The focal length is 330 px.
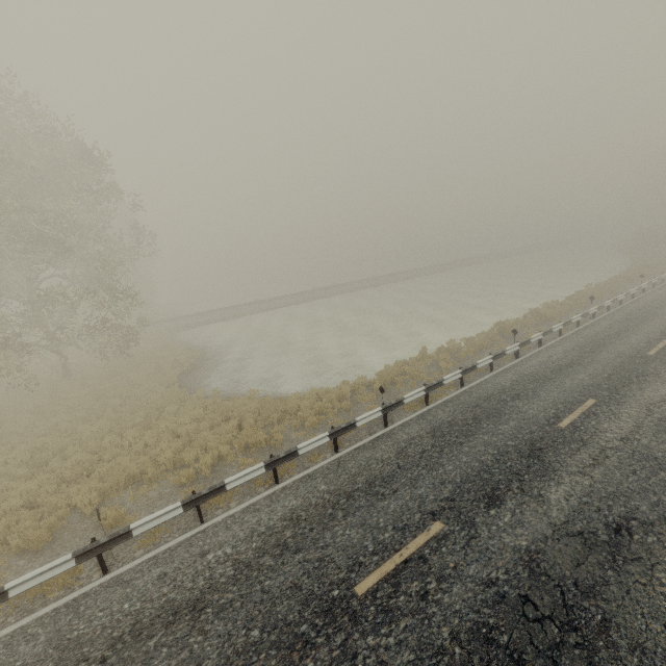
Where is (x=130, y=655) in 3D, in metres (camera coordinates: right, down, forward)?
(-3.23, 5.14, 5.32)

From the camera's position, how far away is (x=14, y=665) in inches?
214

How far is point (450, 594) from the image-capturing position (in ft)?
18.2

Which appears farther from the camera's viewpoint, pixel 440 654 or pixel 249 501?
pixel 249 501

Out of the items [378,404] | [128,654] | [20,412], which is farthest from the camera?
[20,412]

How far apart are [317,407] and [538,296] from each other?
1035 inches

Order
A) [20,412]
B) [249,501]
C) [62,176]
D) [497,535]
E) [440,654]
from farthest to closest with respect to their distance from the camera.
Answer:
[62,176]
[20,412]
[249,501]
[497,535]
[440,654]

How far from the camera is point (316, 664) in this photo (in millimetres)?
4848

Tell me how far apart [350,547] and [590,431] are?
7364 mm

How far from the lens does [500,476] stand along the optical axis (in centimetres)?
798

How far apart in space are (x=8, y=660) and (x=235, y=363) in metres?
16.4

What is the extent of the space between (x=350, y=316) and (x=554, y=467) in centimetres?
2510

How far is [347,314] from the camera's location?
111ft

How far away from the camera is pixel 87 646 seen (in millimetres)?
5551

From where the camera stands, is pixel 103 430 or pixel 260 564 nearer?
pixel 260 564

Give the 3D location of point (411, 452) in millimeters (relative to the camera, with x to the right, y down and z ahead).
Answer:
(2217, 3363, 9398)

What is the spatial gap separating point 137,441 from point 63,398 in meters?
9.67

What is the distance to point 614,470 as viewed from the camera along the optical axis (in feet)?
25.2

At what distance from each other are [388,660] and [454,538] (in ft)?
8.02

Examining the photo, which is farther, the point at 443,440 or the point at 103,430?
the point at 103,430

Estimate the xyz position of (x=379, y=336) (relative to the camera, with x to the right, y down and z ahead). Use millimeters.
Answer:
(3346, 263, 24062)

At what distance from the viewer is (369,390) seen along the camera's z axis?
14.2 meters
